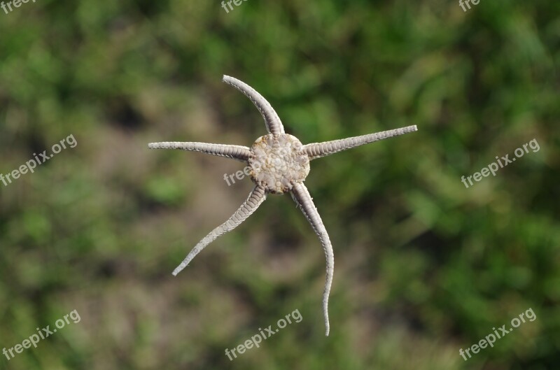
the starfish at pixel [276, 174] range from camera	26.2 centimeters.
